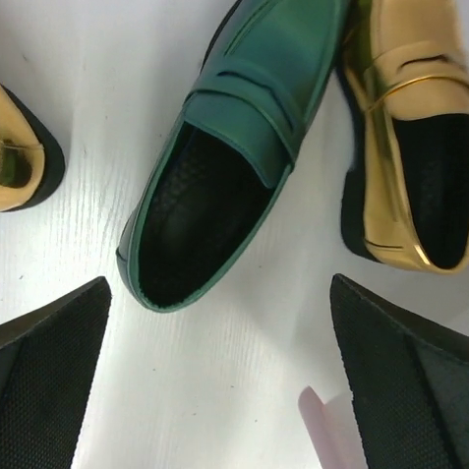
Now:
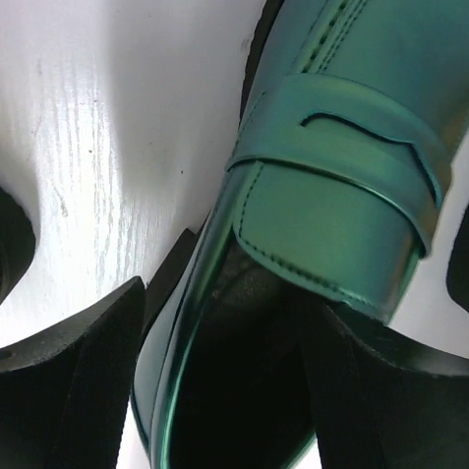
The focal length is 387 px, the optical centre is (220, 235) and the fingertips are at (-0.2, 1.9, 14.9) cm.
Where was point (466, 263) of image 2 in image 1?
[348, 213]
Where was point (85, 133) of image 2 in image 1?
[105, 107]
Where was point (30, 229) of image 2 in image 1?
[63, 161]
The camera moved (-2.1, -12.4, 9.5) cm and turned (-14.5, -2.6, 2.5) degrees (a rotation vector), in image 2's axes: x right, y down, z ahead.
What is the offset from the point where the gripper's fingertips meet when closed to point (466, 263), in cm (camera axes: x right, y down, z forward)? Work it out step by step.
Same point in image 1: (348, 213)
Lens distortion: small
Without the rotation = (348, 213) rotated by (14.5, 2.6, -2.5) degrees = (372, 103)
Shift in y = 103 - 263 = -160 px
Pixels from centre = 103 - 235 = -132 px
Depth = (focal length · move down - pixels from centre · move ahead) / shift = (387 · (-12.4) - (-132) · 9.5) / (-160) = (-4798.8 - (-1254)) / (-160) = -3544.8 / (-160) = 22.2 cm
Right of the camera ≈ 14.3 cm
Down from the camera ≈ 1.6 cm
From the fingertips = (right, down, depth) - fingertips = (14.3, 1.6, 22.2) - (-0.2, 1.9, 14.9) = (14.5, -0.3, 7.3) cm
If I closed now, would that point be between the fingertips? no
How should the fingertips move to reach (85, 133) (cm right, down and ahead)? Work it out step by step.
Same point in image 1: (105, 107)
Lens distortion: small
Without the rotation = (105, 107) rotated by (14.5, 2.6, -2.5) degrees = (102, -6)
Shift in y = -6 - 133 = -139 px
Pixels from centre = -6 - 235 = -241 px
Depth = (focal length · move down - pixels from centre · move ahead) / shift = (387 · (-12.4) - (-241) · 9.5) / (-139) = (-4798.8 - (-2289.5)) / (-139) = -2509.3 / (-139) = 18.1 cm
Right of the camera = (x - centre x) · depth / focal length = (85 - 220) · 18.1 / 387 = -6.3 cm
Down from the camera = (y - centre y) · depth / focal length = (133 - 235) · 18.1 / 387 = -4.8 cm
From the fingertips = (right, down, depth) - fingertips = (-6.3, -4.8, 18.1) - (-0.2, 1.9, 14.9) = (-6.1, -6.7, 3.2) cm
If I closed now, would that point be between the fingertips? no
